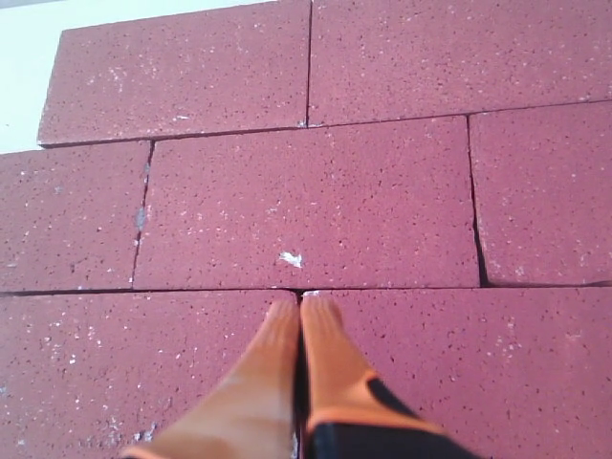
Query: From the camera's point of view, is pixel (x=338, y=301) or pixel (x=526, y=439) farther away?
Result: pixel (x=338, y=301)
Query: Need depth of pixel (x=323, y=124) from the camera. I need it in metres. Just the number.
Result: 0.35
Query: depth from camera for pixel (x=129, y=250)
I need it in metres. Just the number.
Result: 0.35
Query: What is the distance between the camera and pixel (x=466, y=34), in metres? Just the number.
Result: 0.34
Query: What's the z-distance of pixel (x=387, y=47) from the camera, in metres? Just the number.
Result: 0.35
